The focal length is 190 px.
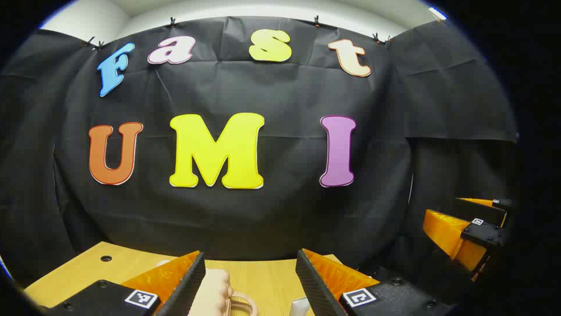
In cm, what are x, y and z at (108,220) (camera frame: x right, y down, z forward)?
(-70.3, 27.9, 46.3)

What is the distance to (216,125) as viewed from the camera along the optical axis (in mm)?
583

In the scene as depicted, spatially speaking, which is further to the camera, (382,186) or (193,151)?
(382,186)

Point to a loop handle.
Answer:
[252, 313]

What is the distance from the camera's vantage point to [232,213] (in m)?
0.563

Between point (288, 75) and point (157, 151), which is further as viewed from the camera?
point (288, 75)

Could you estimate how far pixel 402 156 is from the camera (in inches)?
26.41

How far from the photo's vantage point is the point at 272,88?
0.636 m

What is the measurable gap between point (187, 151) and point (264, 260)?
0.526 meters

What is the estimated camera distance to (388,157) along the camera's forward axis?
68.1 centimetres

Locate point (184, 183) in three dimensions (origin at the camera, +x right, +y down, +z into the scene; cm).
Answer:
(-31.7, 9.2, 54.3)

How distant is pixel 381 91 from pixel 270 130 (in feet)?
1.881

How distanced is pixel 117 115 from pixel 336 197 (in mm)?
949

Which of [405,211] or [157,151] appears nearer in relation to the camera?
[157,151]

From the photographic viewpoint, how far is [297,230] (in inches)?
23.70

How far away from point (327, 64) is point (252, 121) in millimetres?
462

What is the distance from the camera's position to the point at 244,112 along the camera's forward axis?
23.79 inches

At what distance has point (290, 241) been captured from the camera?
597 millimetres

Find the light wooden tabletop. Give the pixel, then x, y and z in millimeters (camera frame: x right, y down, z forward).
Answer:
(267,288), at (-22, 440, 419)
